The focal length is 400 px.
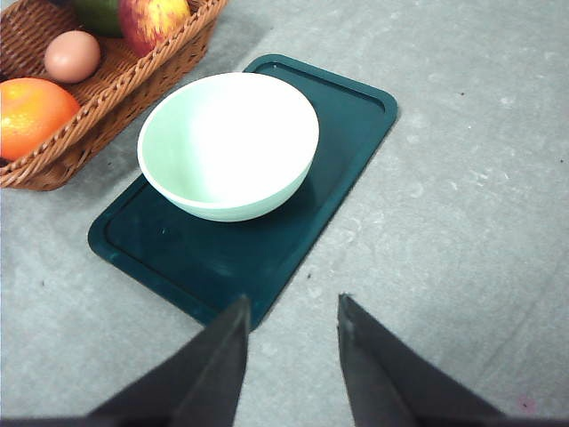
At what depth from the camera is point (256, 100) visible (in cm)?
33.9

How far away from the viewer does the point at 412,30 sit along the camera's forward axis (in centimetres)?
44.7

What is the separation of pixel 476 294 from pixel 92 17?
1.493 ft

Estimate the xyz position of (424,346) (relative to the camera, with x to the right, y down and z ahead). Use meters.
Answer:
(0.089, 0.090, 0.271)

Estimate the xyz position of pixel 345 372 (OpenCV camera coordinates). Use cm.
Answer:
(1.4, 4.3, 10.9)

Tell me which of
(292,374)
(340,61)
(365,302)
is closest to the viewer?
(292,374)

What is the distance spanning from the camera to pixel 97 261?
31.9cm

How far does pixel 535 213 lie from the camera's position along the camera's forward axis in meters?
0.32

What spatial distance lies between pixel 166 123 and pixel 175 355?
0.26 metres

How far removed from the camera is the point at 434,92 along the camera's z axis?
0.40 m

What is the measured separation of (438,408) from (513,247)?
275 millimetres

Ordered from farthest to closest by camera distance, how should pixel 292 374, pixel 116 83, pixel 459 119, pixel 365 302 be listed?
pixel 459 119
pixel 116 83
pixel 365 302
pixel 292 374

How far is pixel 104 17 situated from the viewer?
0.42 metres

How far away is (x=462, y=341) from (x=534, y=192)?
14.4 cm

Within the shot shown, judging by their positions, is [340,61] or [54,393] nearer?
[54,393]

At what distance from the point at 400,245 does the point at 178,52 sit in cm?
27.4

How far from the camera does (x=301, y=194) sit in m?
0.34

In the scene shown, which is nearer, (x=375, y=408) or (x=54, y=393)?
(x=375, y=408)

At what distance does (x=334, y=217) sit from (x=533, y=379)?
172 mm

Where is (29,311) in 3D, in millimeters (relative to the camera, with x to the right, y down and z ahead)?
(-195, 74, 300)

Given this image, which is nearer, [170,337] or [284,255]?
[170,337]

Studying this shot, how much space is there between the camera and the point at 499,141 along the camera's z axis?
35.8cm

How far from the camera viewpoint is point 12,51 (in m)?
0.41
